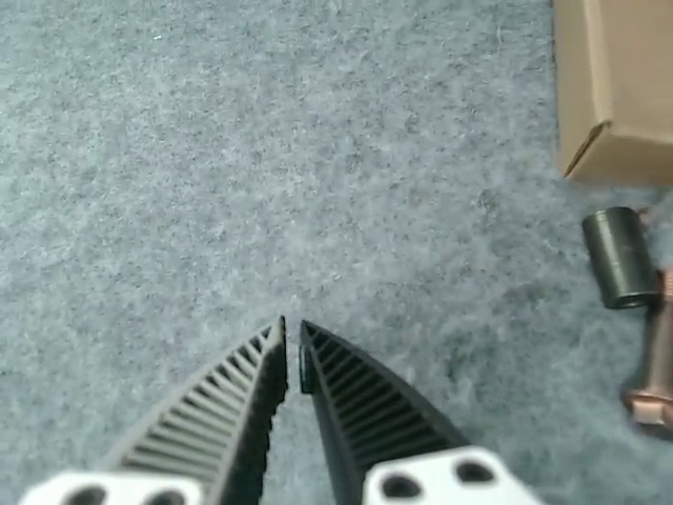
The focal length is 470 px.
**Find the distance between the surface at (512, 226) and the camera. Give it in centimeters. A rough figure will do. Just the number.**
20

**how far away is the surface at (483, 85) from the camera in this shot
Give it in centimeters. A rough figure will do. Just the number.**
23

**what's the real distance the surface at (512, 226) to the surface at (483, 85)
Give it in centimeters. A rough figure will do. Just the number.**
8

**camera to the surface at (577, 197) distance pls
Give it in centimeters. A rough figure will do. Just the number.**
20

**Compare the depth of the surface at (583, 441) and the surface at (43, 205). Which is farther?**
surface at (43, 205)

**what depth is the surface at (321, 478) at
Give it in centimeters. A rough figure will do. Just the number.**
17

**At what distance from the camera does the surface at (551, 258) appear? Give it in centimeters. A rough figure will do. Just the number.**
19

